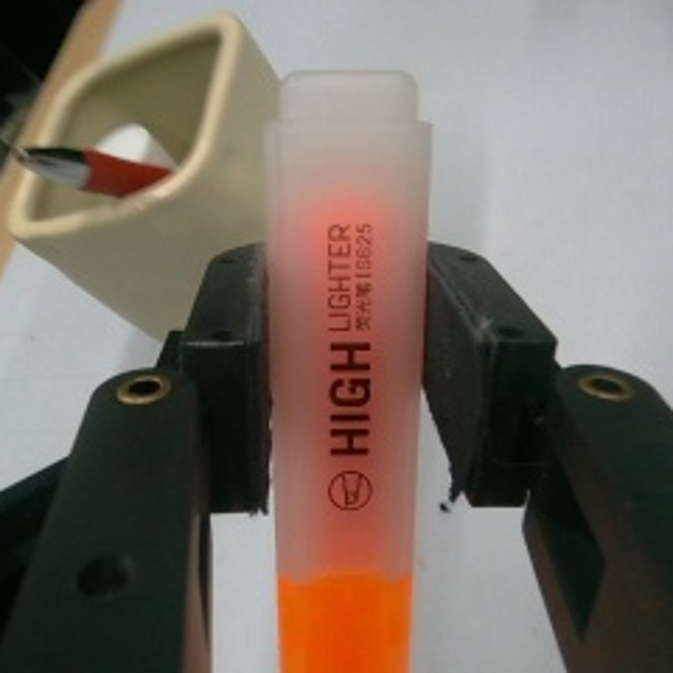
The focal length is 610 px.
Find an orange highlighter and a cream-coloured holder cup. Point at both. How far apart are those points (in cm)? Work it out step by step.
Orange highlighter: at (346, 136), depth: about 8.3 cm
Cream-coloured holder cup: at (189, 85), depth: about 22.0 cm
Gap across the image: about 8.1 cm
Depth gap = 22.0 - 8.3 = 13.7 cm
Total distance = sqrt(gap across the image^2 + depth gap^2) = sqrt(8.1^2 + 13.7^2) = 15.9 cm
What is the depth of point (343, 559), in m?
0.094
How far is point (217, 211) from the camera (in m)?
0.174
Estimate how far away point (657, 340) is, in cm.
19.6
